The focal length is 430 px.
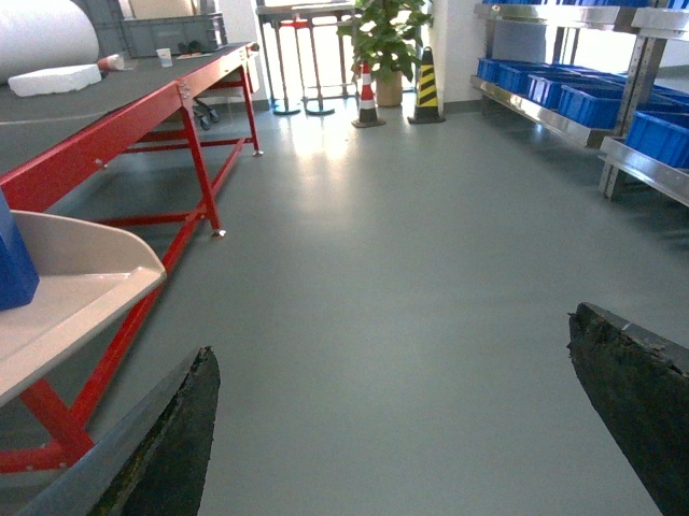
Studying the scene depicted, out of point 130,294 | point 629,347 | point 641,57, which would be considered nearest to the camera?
point 629,347

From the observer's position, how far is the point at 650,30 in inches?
70.03

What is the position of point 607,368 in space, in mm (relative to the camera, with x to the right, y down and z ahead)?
(52, 21, 88)

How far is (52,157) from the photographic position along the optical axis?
3.446ft

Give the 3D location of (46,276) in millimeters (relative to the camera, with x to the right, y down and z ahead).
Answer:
(-226, 8, 315)

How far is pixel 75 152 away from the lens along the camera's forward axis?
44.78 inches

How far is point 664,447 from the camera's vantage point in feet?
0.249

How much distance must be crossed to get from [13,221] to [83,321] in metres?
0.096

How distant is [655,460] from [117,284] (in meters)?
0.308

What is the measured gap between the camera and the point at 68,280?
0.312m

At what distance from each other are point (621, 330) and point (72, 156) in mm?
1339

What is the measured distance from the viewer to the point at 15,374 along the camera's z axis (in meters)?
0.223

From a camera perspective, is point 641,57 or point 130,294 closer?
point 130,294

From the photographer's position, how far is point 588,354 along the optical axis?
0.317ft

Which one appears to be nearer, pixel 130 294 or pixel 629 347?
pixel 629 347

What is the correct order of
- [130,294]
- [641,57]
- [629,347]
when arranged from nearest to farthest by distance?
[629,347] → [130,294] → [641,57]

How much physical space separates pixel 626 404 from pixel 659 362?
0.043ft

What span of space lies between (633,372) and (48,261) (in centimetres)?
36.3

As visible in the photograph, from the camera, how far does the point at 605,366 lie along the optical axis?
0.089 metres

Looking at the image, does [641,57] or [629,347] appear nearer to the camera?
[629,347]

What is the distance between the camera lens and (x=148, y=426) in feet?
0.236

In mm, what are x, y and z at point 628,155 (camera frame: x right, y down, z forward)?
(1249, -508, 1950)
